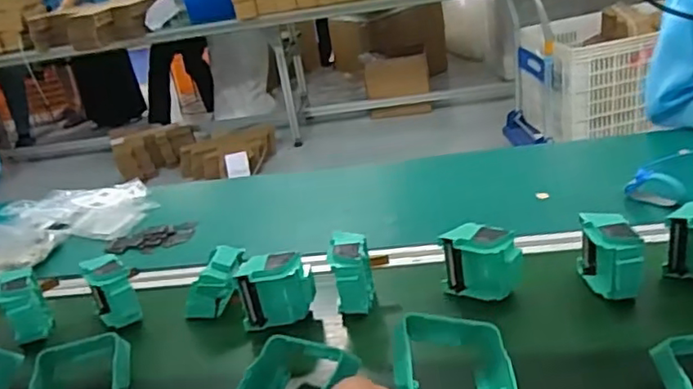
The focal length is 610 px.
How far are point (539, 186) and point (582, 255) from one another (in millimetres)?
855

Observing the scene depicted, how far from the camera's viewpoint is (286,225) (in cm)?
180.9

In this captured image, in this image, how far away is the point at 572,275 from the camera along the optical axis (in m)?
0.686

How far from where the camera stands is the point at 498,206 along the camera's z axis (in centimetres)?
161.3

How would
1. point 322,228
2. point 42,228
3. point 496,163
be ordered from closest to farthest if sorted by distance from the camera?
1. point 42,228
2. point 496,163
3. point 322,228

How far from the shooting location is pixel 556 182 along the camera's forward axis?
1.453m

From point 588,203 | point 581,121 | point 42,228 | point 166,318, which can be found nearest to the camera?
point 166,318

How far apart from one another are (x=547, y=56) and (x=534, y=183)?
111.8 centimetres

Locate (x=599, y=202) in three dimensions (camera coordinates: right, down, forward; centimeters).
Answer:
(54.5, 1.7, 131.8)

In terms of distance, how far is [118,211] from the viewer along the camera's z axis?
1019mm

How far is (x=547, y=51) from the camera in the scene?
2425 mm

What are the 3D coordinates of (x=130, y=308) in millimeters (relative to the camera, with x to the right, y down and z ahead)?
(-258, 136, 731)

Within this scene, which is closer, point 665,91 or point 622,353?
point 622,353

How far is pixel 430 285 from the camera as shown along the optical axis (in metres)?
0.711

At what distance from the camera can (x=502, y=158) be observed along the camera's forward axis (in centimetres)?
159.8

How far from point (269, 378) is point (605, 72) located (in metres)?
2.298

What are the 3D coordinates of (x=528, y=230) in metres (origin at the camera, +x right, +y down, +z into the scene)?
(0.460, 0.092, 1.547)

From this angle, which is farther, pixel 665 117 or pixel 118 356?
pixel 665 117

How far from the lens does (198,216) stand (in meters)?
1.842

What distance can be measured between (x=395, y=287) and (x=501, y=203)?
95.7 centimetres

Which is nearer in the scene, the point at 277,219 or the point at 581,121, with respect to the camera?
the point at 277,219

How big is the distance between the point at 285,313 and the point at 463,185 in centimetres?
105.8

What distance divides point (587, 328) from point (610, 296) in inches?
1.64
